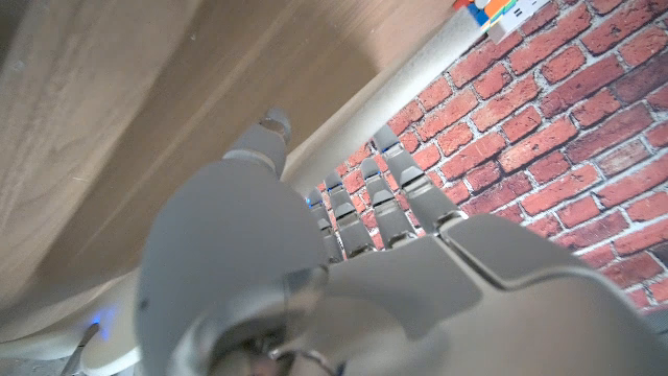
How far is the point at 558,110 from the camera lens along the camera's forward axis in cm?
61.4

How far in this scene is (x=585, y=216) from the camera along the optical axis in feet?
2.046

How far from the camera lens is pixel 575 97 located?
23.66 inches

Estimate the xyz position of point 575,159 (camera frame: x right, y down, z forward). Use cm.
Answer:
(65.7, -8.5, 61.6)

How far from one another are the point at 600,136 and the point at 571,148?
6.2 centimetres

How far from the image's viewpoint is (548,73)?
0.607m

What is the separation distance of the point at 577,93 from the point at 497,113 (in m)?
0.177

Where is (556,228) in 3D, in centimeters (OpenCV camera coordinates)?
(64.0, 8.8, 64.9)

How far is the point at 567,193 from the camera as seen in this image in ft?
2.067

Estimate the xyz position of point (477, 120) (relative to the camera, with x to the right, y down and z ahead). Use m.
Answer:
(0.434, -0.196, 0.675)

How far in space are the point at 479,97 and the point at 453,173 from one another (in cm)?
20.9

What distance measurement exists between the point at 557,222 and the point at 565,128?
0.235 metres

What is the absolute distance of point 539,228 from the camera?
661 mm

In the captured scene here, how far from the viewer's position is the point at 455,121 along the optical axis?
69.4 cm

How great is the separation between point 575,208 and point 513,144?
222mm

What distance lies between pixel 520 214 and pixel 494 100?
310mm

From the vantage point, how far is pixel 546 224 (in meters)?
0.654

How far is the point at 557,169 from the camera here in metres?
0.631
